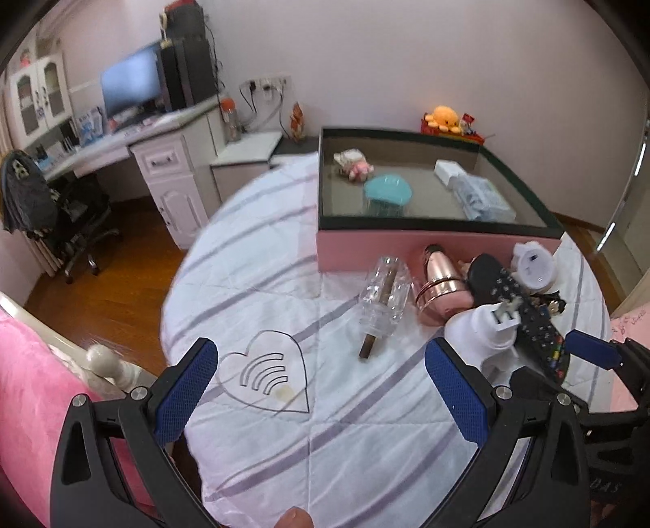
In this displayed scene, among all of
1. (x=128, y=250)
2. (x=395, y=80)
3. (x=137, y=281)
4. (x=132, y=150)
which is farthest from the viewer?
(x=128, y=250)

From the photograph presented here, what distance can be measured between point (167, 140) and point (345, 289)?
1037mm

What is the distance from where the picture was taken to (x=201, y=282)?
0.215m

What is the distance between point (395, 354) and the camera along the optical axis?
0.167 metres

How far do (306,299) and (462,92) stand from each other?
5.071 feet

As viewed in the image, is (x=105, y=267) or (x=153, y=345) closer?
(x=153, y=345)

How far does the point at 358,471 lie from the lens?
4.44 inches

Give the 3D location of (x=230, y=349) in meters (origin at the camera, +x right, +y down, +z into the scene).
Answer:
(-0.066, 0.061, 0.171)

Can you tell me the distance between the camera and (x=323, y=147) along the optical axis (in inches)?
12.57

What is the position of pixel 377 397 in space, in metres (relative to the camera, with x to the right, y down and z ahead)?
(0.038, 0.085, 0.147)

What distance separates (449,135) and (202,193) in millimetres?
1263

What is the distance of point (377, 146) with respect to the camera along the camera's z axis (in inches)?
14.02

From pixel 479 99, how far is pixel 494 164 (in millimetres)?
1273

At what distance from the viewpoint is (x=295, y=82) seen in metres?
1.073

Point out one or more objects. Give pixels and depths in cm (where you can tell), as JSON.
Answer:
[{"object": "clear bottle", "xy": [384, 296]}, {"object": "white plug adapter", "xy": [483, 328], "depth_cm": 13.1}, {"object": "teal case", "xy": [387, 191], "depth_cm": 24.7}, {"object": "pink bed", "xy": [24, 385]}, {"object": "white striped cloth", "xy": [264, 280], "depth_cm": 21.6}, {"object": "black remote", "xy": [523, 313], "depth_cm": 15.1}]

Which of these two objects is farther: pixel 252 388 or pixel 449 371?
pixel 252 388

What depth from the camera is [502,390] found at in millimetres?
62

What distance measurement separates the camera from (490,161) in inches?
12.29
